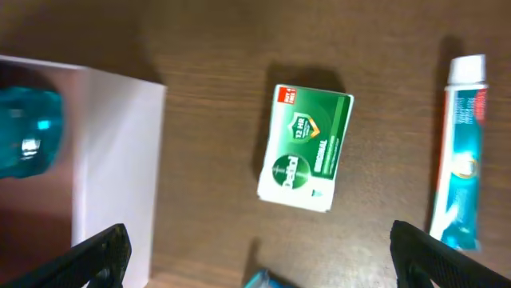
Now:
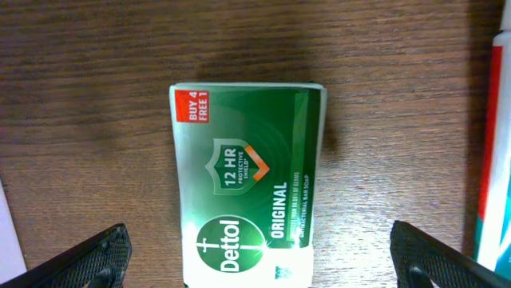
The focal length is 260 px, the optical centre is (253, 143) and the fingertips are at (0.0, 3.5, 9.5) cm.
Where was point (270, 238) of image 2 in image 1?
[313, 170]
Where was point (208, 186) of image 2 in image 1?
[286, 136]
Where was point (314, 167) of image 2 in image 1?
[342, 135]
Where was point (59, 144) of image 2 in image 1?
[200, 109]
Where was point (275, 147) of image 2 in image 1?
[324, 121]
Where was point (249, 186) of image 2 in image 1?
[307, 139]
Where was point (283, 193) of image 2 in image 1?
[324, 145]
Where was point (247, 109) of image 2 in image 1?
[313, 100]
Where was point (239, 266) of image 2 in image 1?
[292, 185]
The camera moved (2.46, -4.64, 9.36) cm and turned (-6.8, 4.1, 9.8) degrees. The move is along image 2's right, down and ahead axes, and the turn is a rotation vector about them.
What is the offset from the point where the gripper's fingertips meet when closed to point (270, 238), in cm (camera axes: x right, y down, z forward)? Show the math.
In image 1: (313, 170)
Lens distortion: small
Corrected for the turn = (313, 170) rotated by (6.8, -4.1, -9.8) degrees = (295, 130)
Disparity in y = 130 - 238 = -108 px
Pixels from centre = 130 - 143 = -13 px
Depth = (focal length * move down - pixels from centre * move ahead) / disparity = (260 * (-4.64) - (-13) * 9.36) / (-108) = (-1206.4 - (-121.68)) / (-108) = -1084.72 / (-108) = 10.0 cm
Right of the camera = (x - centre x) * depth / focal length = (270 - 253) * 10.0 / 260 = 0.7 cm
Down from the camera = (y - centre y) * depth / focal length = (238 - 143) * 10.0 / 260 = 3.7 cm
Offset = (right, down, depth) - fingertips = (0.7, 3.7, 10.0) - (0.0, 3.5, 9.5) = (0.7, 0.2, 0.5) cm
Between the fingers? yes
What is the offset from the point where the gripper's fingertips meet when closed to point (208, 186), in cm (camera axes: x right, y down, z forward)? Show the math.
In image 1: (286, 136)
Lens distortion: small
Corrected for the turn = (286, 136) rotated by (6.8, -4.1, -9.8) degrees = (263, 101)
Disparity in y = 101 - 186 = -85 px
Pixels from centre = 101 - 143 = -42 px
Depth = (focal length * move down - pixels from centre * move ahead) / disparity = (260 * (-4.64) - (-42) * 9.36) / (-85) = (-1206.4 - (-393.12)) / (-85) = -813.28 / (-85) = 9.6 cm
Right of the camera = (x - centre x) * depth / focal length = (208 - 253) * 9.6 / 260 = -1.7 cm
Down from the camera = (y - centre y) * depth / focal length = (186 - 143) * 9.6 / 260 = 1.6 cm
Offset = (right, down, depth) - fingertips = (-1.7, 1.6, 9.6) - (0.0, 3.5, 9.5) = (-1.7, -1.9, 0.1) cm
Between the fingers? maybe
